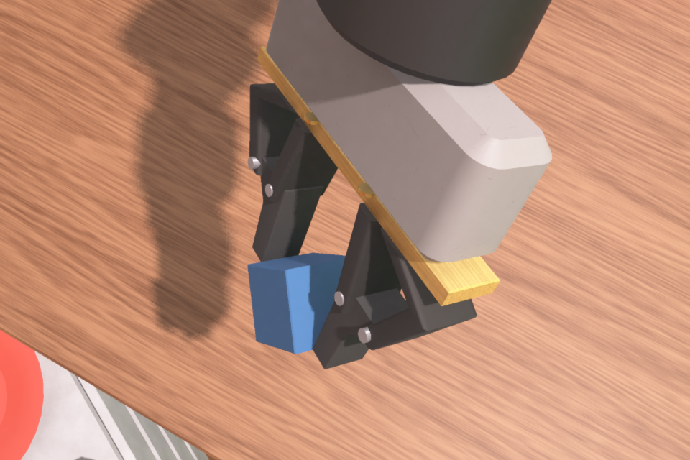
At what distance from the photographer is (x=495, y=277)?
0.195 m

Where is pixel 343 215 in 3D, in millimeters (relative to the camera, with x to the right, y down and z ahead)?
(-1, -11, 522)

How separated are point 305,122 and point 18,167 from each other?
37.4cm

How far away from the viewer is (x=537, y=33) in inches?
21.99

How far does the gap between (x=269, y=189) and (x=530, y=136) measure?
107mm

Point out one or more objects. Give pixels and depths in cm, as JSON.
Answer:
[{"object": "block", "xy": [293, 298], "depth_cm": 24.7}]

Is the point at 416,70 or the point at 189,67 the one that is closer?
the point at 416,70

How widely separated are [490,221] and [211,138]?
0.385m

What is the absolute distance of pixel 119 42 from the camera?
556 millimetres

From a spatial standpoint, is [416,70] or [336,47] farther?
[336,47]

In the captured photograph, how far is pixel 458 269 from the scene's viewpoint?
19.3cm

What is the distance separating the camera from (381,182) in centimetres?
19.6

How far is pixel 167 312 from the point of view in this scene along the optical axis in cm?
50.4

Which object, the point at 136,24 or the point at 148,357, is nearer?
the point at 148,357

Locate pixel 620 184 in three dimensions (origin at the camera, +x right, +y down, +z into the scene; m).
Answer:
(0.199, -0.033, 0.528)

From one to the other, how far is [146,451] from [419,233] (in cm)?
82.9

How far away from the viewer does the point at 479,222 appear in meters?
0.179

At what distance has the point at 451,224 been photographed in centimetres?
17.8
